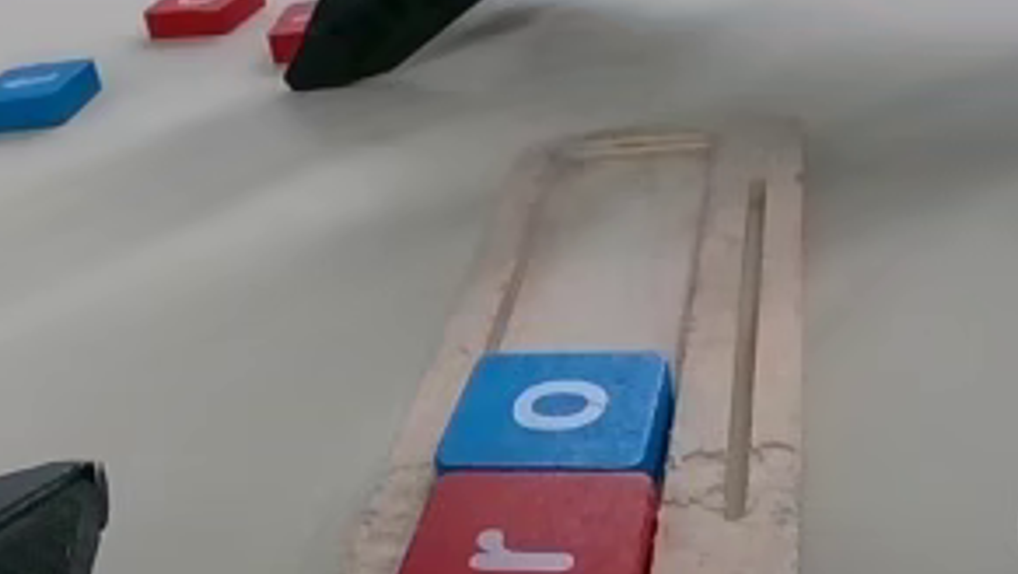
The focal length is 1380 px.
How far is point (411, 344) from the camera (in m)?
0.232
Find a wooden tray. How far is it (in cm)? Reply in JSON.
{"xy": [638, 236], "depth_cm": 24.2}
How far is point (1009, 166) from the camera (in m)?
0.250
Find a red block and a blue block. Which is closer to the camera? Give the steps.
Red block: pixel (211, 5), depth ≈ 40.7 cm
Blue block: pixel (592, 411), depth ≈ 18.8 cm
Comparison: 18.8 < 40.7
Closer to the camera: blue block
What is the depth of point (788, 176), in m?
0.247
